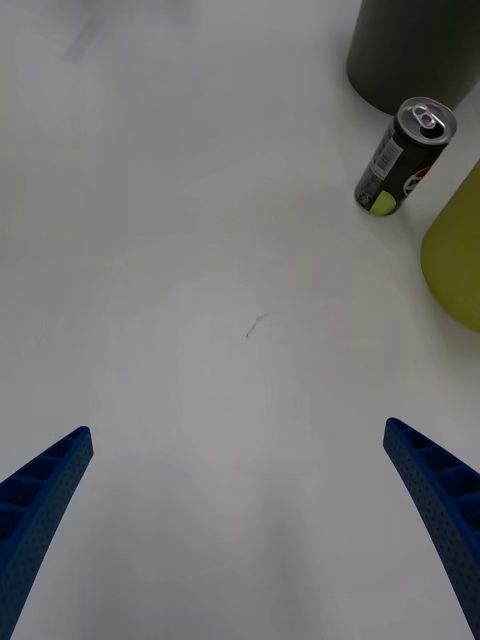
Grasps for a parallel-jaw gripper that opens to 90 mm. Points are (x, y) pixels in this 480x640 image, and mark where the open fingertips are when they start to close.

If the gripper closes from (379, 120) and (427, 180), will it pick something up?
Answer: Yes

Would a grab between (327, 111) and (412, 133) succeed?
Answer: No

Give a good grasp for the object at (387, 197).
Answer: [[375, 123], [444, 168]]

